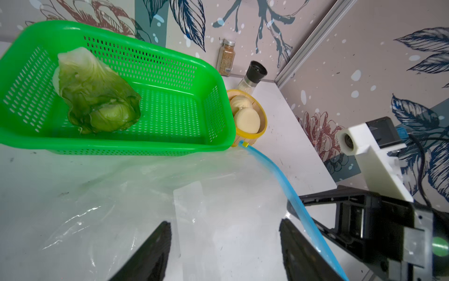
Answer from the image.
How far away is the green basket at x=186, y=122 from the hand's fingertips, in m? 0.359 m in a straight line.
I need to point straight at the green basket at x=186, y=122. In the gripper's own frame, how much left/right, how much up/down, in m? The gripper should go 0.101 m to the left and 0.071 m down.
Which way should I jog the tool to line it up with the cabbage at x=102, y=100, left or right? My answer: left.
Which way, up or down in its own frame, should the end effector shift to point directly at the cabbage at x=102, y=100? For pointing at the cabbage at x=102, y=100, the required vertical shift in the gripper's frame is up.
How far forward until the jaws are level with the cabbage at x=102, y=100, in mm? 199 mm from the fingertips.
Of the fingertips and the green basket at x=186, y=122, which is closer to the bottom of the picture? The fingertips are closer to the bottom edge than the green basket at x=186, y=122.
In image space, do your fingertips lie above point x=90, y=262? Yes.
